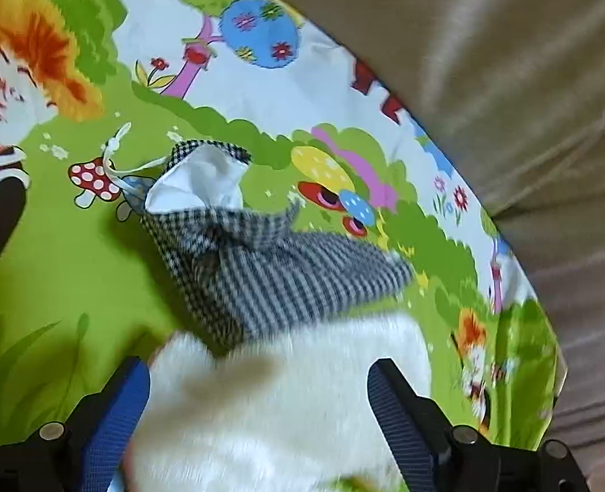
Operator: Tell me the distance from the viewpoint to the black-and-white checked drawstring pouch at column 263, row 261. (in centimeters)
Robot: About 15.5 centimeters
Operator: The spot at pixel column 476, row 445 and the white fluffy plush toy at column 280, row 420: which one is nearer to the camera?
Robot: The spot at pixel column 476, row 445
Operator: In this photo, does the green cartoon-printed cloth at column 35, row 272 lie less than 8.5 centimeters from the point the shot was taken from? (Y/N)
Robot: N
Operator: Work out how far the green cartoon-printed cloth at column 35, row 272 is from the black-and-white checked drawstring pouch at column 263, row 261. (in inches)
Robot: About 4.8 inches
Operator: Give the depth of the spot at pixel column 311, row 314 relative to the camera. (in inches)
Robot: About 6.5 inches
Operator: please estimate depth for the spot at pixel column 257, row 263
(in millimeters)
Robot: About 154 millimeters
